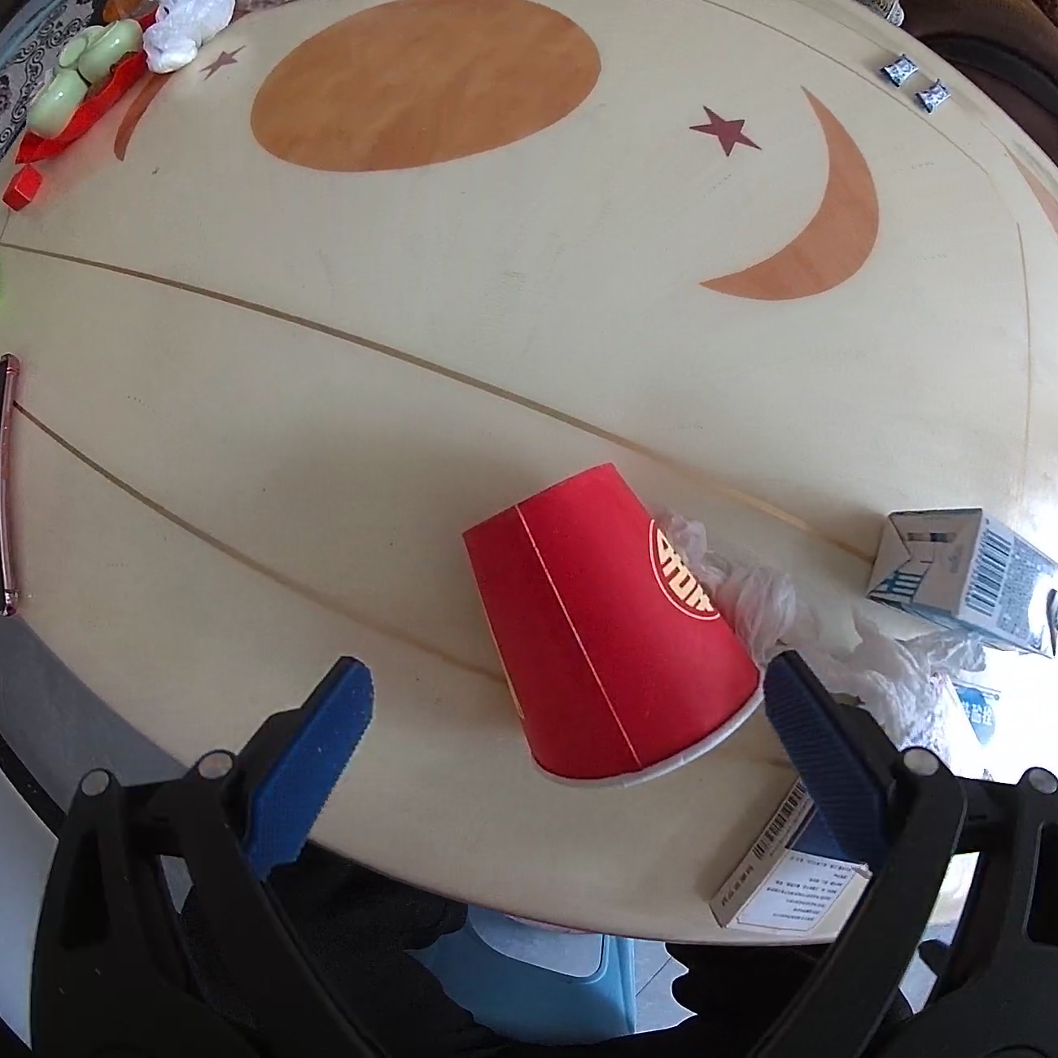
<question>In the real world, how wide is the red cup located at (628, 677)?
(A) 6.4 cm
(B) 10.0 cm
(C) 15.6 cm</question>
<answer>(A)</answer>
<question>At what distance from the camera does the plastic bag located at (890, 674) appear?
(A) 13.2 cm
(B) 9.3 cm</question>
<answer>(A)</answer>
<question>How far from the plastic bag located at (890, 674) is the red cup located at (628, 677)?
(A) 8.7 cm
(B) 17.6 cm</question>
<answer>(A)</answer>
